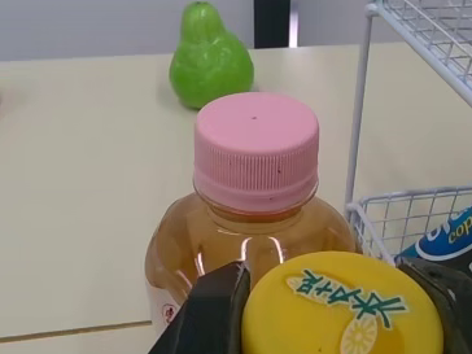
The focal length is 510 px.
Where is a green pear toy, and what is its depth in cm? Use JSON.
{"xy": [212, 52], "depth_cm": 42.3}
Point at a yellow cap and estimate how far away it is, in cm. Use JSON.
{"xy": [341, 350], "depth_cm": 6.9}
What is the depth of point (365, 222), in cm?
25.4
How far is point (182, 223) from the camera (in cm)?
13.5
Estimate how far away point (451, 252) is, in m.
0.209
